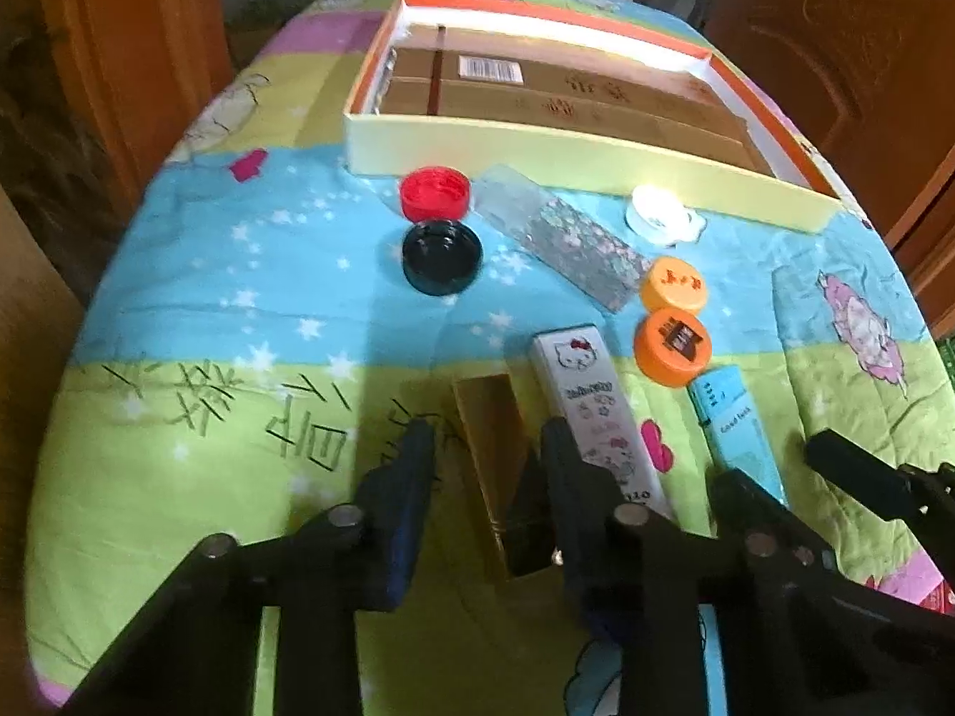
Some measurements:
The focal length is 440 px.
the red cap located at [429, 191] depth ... 0.179 m
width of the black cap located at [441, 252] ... 0.030 m
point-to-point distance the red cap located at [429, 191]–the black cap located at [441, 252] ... 0.036 m
